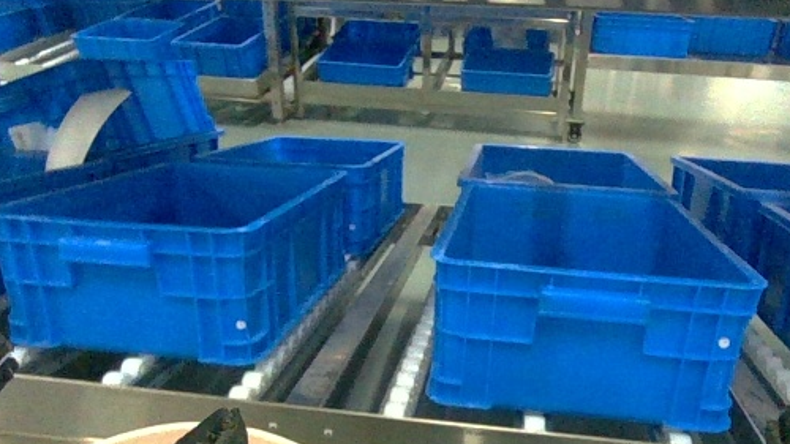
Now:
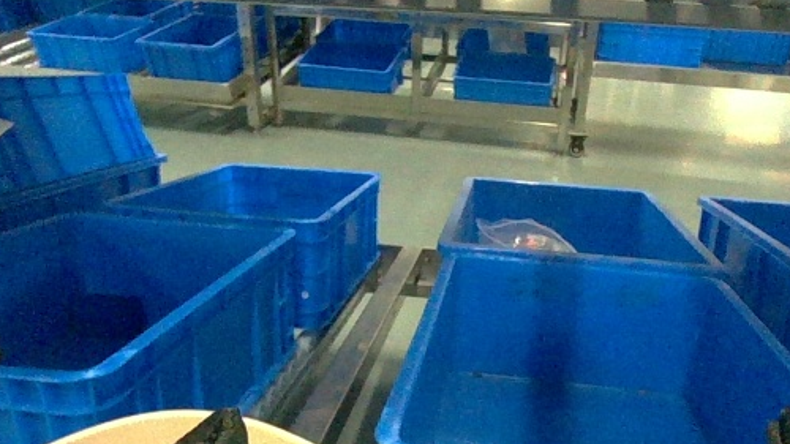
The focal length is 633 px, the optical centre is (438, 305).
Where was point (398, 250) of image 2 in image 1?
[420, 207]
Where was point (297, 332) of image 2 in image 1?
[347, 256]
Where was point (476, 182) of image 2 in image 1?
[484, 147]
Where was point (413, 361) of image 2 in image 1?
[445, 237]
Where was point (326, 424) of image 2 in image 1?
[377, 307]
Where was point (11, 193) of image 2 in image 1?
[120, 150]
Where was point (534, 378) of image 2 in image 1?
hidden
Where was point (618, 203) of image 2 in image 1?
[604, 162]
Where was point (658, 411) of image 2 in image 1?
hidden
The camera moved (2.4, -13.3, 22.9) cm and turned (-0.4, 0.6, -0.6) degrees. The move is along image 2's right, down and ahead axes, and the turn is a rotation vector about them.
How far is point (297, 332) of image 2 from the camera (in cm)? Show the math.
In image 1: (347, 256)
Lens distortion: small
Without the rotation = (347, 256) rotated by (0.4, -0.6, 0.6) degrees = (341, 250)
Shift in y = 250 - 332 = -82 px
Pixels from centre = 250 - 305 = -55 px
Depth = (focal length × move down - pixels from centre × move ahead) / shift = (633 × (-13.3) - (-55) × 22.9) / (-82) = (-8418.9 - (-1259.5)) / (-82) = -7159.4 / (-82) = 87.3 cm
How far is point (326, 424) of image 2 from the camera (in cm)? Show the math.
In image 1: (377, 307)
Lens distortion: small
Without the rotation = (377, 307) rotated by (0.4, -0.6, 0.6) degrees = (370, 302)
Shift in y = 302 - 424 = -122 px
Pixels from centre = 302 - 305 = -3 px
Depth = (focal length × move down - pixels from centre × move ahead) / shift = (633 × (-13.3) - (-3) × 22.9) / (-122) = (-8418.9 - (-68.7)) / (-122) = -8350.2 / (-122) = 68.4 cm
